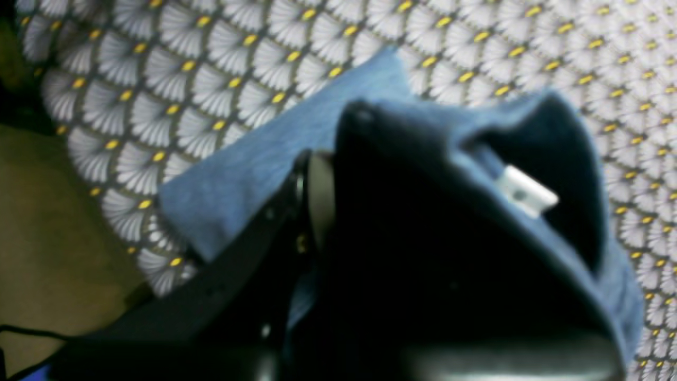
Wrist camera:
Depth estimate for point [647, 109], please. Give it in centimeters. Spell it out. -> twenty-one centimetres
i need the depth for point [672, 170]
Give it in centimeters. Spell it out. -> twenty-one centimetres
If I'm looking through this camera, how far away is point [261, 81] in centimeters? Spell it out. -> eighteen centimetres
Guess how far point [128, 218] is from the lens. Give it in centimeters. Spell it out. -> seventeen centimetres
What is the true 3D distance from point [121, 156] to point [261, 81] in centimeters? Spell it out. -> nine centimetres
